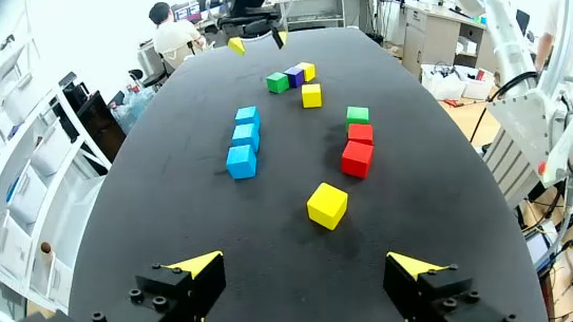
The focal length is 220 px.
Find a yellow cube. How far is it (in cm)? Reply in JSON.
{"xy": [327, 204], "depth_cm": 21.3}
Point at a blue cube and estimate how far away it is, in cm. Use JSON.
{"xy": [241, 164], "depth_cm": 26.5}
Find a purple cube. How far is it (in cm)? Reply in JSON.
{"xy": [297, 75], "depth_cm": 40.0}
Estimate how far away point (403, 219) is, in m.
0.224
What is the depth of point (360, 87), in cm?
40.5
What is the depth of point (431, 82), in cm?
158.1
